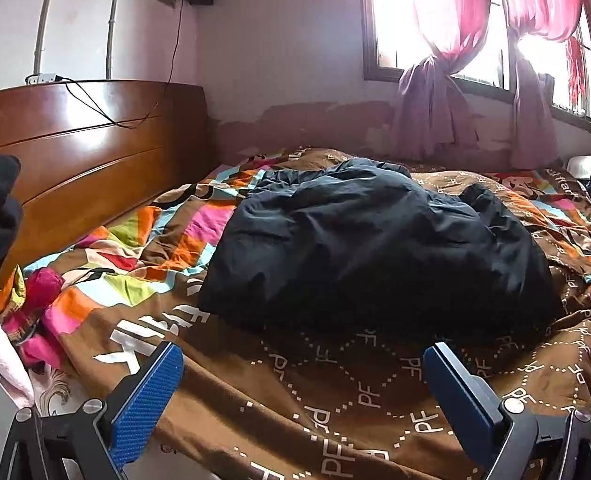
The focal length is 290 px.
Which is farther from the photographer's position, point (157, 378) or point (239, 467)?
point (239, 467)

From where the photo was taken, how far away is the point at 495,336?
0.319m

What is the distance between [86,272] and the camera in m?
0.379

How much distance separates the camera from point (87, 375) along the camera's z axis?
18.6 cm

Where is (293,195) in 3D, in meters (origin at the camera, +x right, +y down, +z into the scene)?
(-0.004, -0.065, 0.424)

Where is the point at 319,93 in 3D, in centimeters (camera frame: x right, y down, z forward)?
(12.0, -77.4, 138.4)

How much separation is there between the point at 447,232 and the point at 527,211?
1.678 feet

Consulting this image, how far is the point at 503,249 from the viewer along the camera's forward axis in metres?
0.365

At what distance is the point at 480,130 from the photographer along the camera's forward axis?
125.8 cm

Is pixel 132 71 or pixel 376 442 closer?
pixel 376 442

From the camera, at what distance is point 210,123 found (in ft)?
4.973

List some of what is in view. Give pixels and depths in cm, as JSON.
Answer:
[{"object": "wooden headboard", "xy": [74, 147], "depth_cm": 61.0}, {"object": "large dark navy garment", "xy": [374, 251], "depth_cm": 32.0}, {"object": "brown patterned quilt", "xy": [355, 410], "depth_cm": 24.5}]

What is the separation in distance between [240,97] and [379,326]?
148.6 cm

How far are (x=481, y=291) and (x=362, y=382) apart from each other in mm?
186

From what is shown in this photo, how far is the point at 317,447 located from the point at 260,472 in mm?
50

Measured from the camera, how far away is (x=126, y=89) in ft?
2.648

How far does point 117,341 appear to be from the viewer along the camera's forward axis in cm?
24.1

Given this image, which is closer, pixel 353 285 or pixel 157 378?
pixel 157 378
